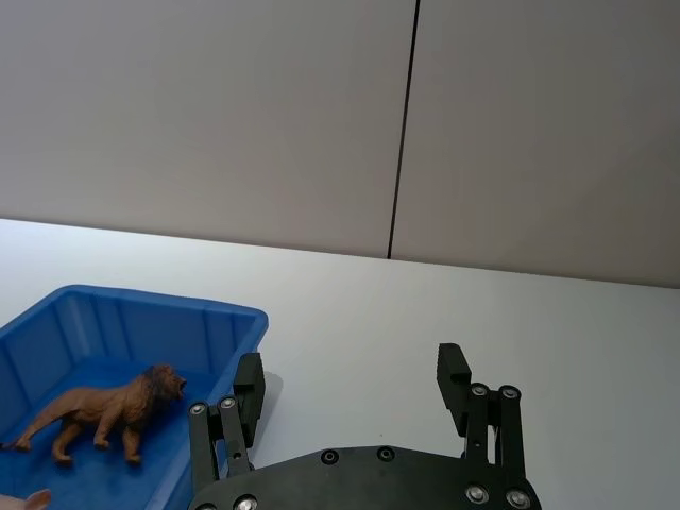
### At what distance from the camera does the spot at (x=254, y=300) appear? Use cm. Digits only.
46.6

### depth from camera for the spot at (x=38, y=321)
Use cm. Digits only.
31.4

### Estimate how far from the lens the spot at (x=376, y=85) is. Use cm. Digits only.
47.8

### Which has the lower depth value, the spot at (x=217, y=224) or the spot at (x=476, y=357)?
spot at (x=476, y=357)

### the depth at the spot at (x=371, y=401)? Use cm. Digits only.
34.5

